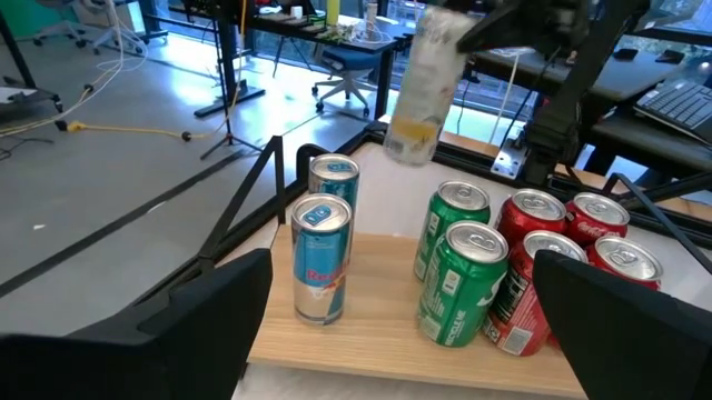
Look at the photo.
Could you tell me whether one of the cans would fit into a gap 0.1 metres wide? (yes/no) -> yes
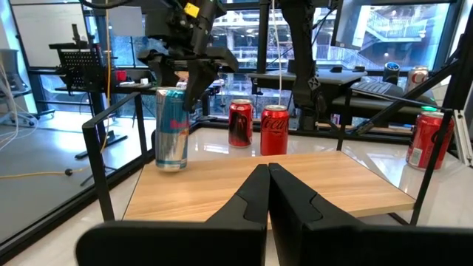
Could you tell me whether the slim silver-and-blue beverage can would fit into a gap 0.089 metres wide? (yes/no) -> yes
